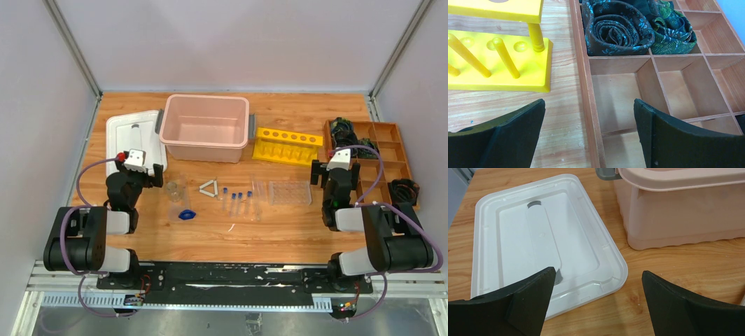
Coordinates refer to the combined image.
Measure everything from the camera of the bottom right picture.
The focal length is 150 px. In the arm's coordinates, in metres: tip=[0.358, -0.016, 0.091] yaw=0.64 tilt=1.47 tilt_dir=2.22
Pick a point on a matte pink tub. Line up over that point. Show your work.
Matte pink tub: pixel (675, 210)
Where the gripper would land: (602, 295)
Error right in the image ≈ 0.083 m
Error up in the image ≈ 0.061 m
Image right, in the arm's axes = (cos(yaw), sin(yaw)) = (cos(0.64), sin(0.64)) = (0.802, 0.597)
Image up, in the arm's axes = (-sin(yaw), cos(yaw)) = (-0.597, 0.802)
Move = error right × image right + error up × image up = 0.083 × (0.802, 0.597) + 0.061 × (-0.597, 0.802) = (0.030, 0.098) m
Goal = tip + move = (0.358, -0.016) + (0.030, 0.098) = (0.388, 0.082) m
Distance to move = √(0.030² + 0.098²) = 0.102 m
Lined up to begin with (within 0.02 m)? 0.102 ≥ 0.02, so no
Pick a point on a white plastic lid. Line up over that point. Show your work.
White plastic lid: pixel (518, 238)
Where the gripper would land: (602, 295)
Error right in the image ≈ -0.155 m
Error up in the image ≈ 0.107 m
Image right, in the arm's axes = (cos(yaw), sin(yaw)) = (cos(0.64), sin(0.64)) = (0.802, 0.597)
Image up, in the arm's axes = (-sin(yaw), cos(yaw)) = (-0.597, 0.802)
Move = error right × image right + error up × image up = -0.155 × (0.802, 0.597) + 0.107 × (-0.597, 0.802) = (-0.188, -0.007) m
Goal = tip + move = (0.358, -0.016) + (-0.188, -0.007) = (0.170, -0.023) m
Distance to move = √((-0.188)² + (-0.007)²) = 0.188 m
Lined up to begin with (within 0.02 m)? 0.188 ≥ 0.02, so no
